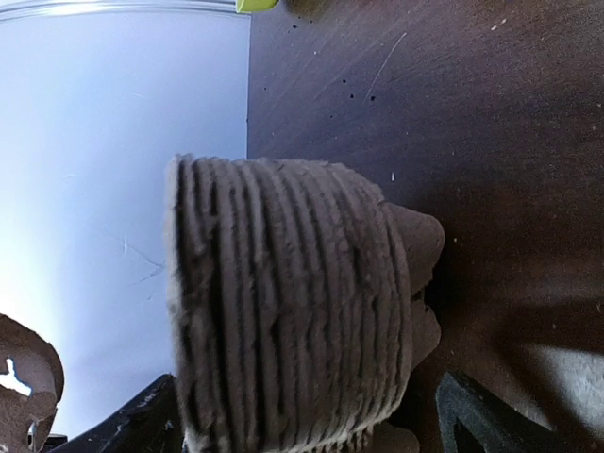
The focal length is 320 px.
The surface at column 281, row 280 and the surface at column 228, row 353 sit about 0.020 metres from each other.
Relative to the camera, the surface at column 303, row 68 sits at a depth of 0.270 metres.
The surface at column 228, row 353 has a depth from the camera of 0.065 metres.
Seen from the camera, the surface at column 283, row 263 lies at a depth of 0.071 metres.
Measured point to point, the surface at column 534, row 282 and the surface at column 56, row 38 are 0.761 metres apart.
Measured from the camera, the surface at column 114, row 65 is 0.472 metres away.
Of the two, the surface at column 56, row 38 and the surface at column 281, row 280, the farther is the surface at column 56, row 38.
